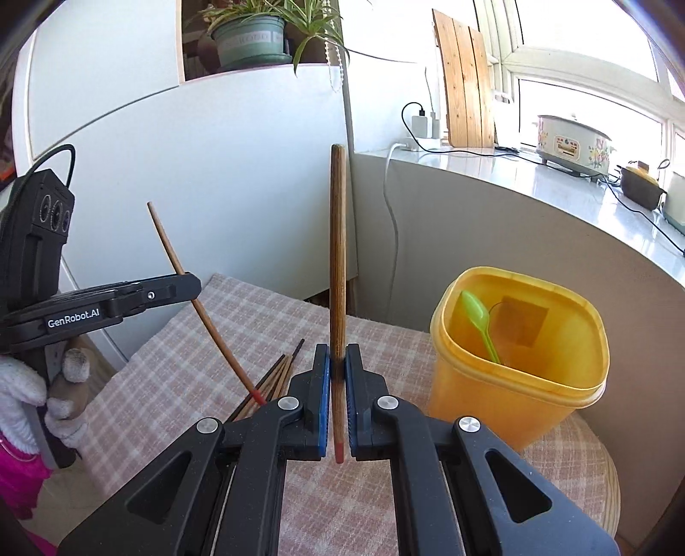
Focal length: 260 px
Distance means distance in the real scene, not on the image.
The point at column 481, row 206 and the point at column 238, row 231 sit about 0.410 meters from each other.
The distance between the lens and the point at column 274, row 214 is 0.488 meters.
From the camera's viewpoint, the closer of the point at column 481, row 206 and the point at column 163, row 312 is the point at column 481, row 206.
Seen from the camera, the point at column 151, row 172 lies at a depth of 0.322 meters.
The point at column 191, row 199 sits 0.386 meters from the camera.
